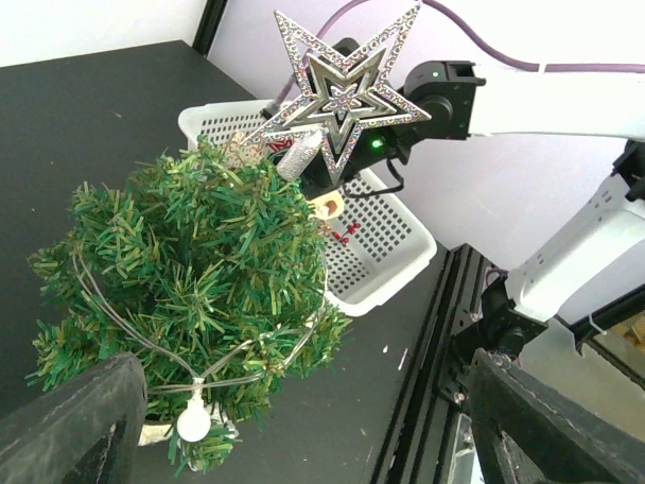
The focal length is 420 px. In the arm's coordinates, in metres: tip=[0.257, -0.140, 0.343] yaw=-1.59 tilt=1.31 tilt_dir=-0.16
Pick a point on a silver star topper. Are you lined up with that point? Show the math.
Silver star topper: at (351, 97)
Going straight down, the gripper lands: below the picture
Offset right in the picture ≈ 0.013 m
Offset up in the picture ≈ 0.128 m
Picture right, in the arm's axes = (cos(yaw), sin(yaw)) = (cos(-1.59), sin(-1.59)) = (-0.019, -1.000)
Picture up, in the arm's axes = (-sin(yaw), cos(yaw)) = (1.000, -0.019)
Move = offset right * picture right + offset up * picture up = 0.013 * (-0.019, -1.000) + 0.128 * (1.000, -0.019) = (0.128, -0.015) m
Target = tip + move = (0.257, -0.140) + (0.128, -0.015) = (0.385, -0.155) m
Distance to move = sqrt(0.128^2 + (-0.015)^2) = 0.129 m
Lined up (within 0.02 m)? 0.129 >= 0.02, so no
